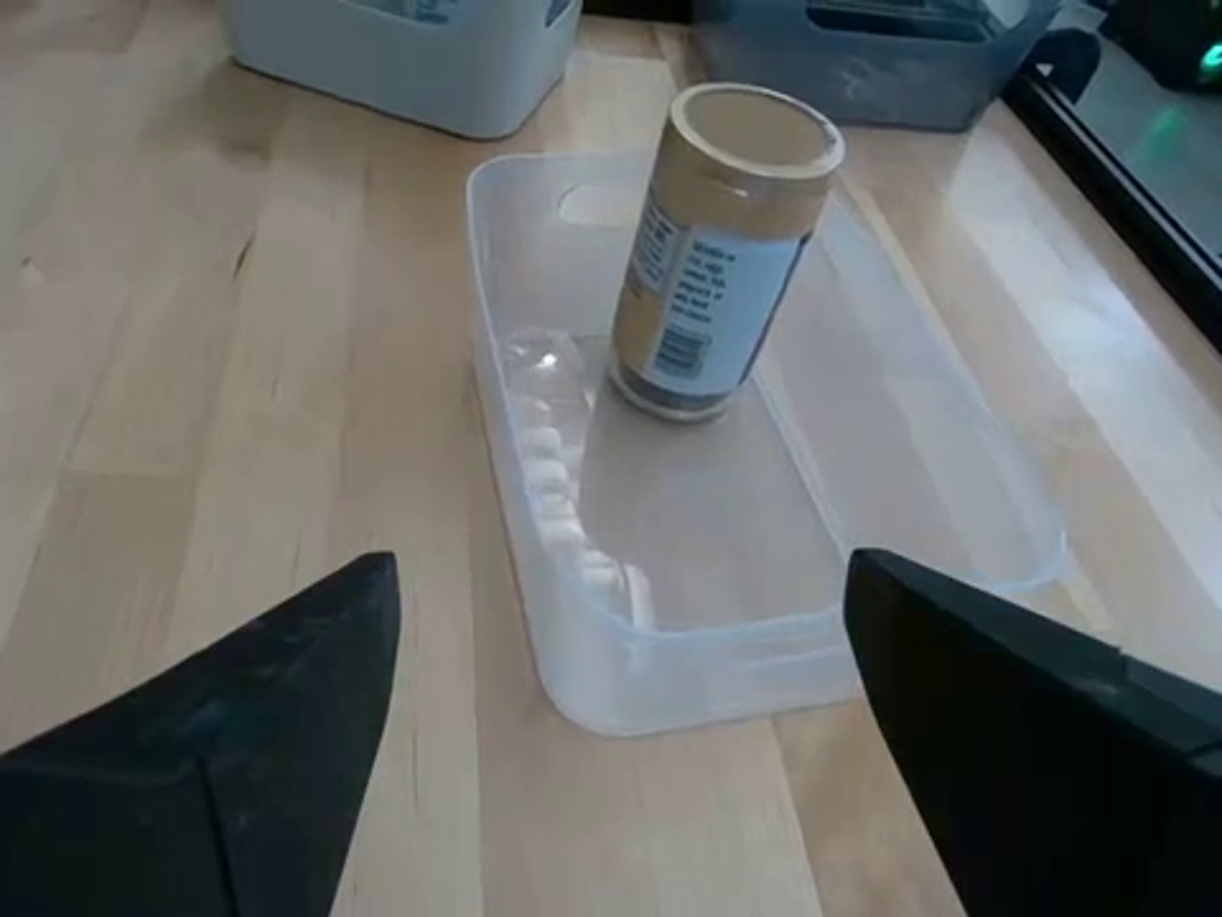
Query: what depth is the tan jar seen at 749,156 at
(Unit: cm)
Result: 26.9 cm from the camera.
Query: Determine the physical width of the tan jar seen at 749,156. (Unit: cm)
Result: Looks like 5.4 cm.
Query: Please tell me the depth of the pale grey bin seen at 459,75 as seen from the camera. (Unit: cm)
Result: Estimated at 42.5 cm.
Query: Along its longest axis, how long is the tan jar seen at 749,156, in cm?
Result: My estimate is 12.0 cm.
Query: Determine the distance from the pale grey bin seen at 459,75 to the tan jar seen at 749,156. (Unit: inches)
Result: That's roughly 8.5 in.
